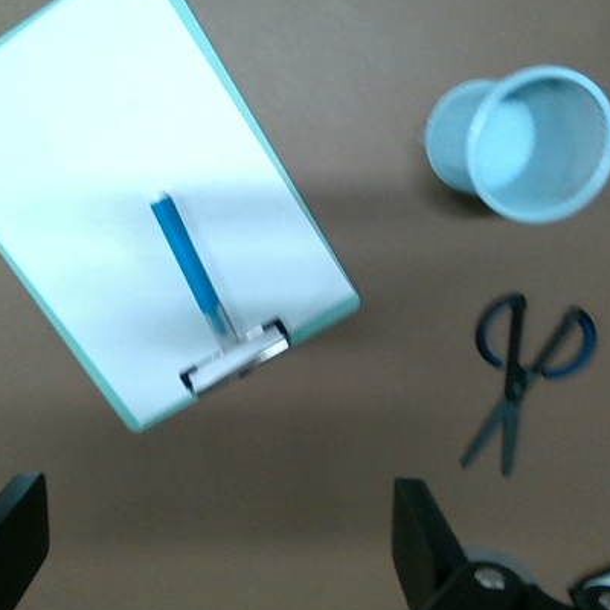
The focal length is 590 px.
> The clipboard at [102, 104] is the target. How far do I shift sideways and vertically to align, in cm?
10.5 left / 15.6 up
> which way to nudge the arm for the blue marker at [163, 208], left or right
left
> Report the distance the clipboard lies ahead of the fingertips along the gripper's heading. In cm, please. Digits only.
28.9
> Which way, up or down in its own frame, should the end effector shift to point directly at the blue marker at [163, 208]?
up
